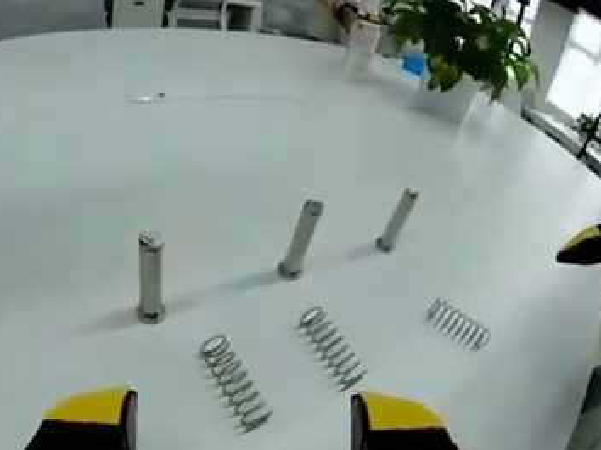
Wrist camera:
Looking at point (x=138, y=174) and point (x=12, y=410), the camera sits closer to point (x=12, y=410).
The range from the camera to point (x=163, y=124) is 381 mm.
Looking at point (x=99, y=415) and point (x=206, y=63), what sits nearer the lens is point (x=99, y=415).
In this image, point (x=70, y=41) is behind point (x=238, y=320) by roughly 430 mm.
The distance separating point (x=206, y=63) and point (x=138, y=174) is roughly 444 mm.
